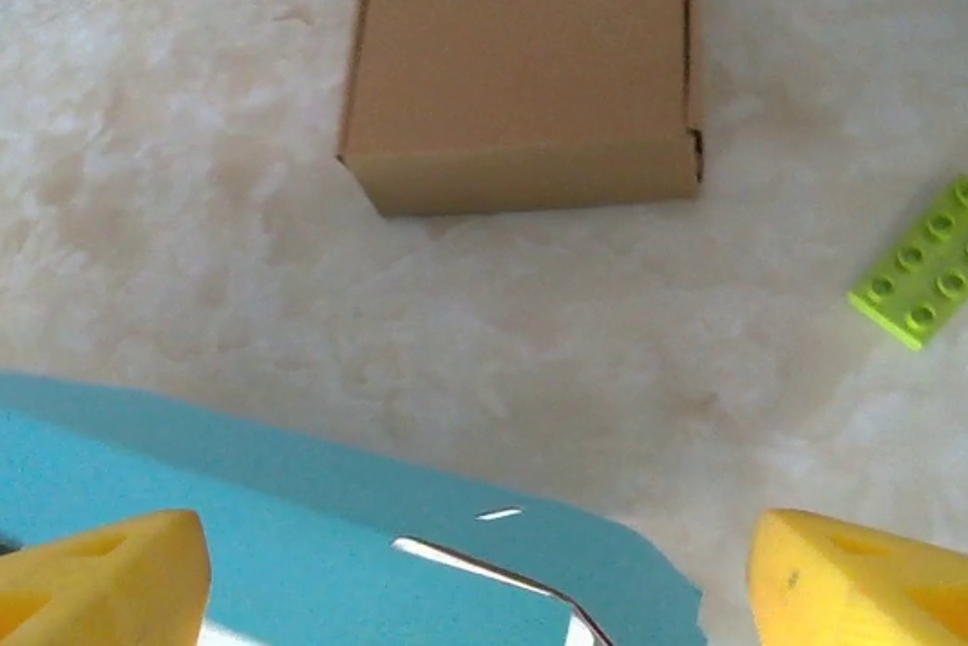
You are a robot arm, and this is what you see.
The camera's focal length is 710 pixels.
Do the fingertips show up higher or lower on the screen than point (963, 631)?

The fingertips are higher in the shot.

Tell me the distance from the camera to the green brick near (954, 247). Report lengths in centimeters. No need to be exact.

Close to 26 cm.

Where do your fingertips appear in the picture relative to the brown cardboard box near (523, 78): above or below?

The fingertips appear below the brown cardboard box near (523, 78) in the picture.

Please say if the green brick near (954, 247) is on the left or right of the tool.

Going by the photo, right.

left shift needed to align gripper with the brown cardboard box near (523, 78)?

No

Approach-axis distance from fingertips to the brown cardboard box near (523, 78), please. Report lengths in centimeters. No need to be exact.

Estimated 23 cm.

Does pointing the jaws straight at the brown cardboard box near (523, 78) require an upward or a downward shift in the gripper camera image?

The answer is up.

